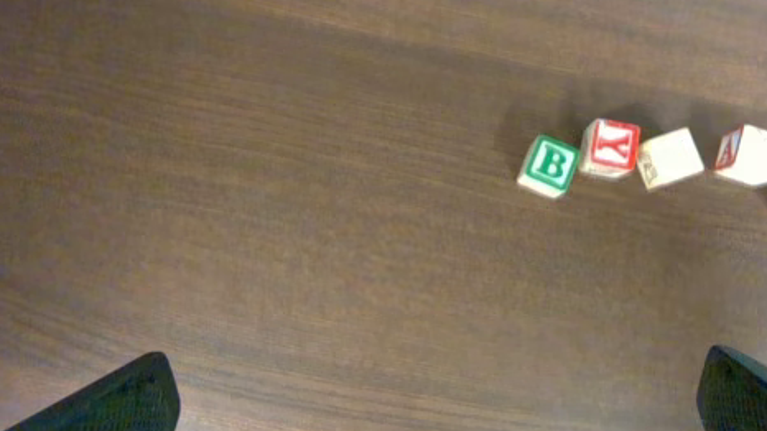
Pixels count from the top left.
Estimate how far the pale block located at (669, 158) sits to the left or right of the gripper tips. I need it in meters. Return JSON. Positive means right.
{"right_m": 0.149}

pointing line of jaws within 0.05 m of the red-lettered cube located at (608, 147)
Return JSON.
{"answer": false}

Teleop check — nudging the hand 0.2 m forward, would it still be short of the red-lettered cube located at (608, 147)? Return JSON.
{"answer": true}

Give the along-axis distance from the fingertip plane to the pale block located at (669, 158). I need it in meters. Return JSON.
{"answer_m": 0.254}

